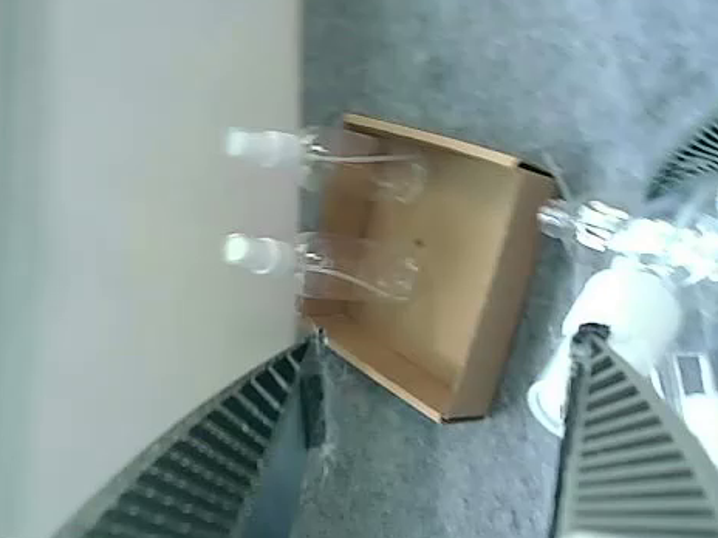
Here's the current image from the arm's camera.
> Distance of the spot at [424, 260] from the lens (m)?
roughly 0.468 metres
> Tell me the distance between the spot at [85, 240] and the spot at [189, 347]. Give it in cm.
roughly 10.9 centimetres
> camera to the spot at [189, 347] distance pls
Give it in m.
roughly 0.515 metres
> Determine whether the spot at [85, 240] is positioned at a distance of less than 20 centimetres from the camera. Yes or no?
no
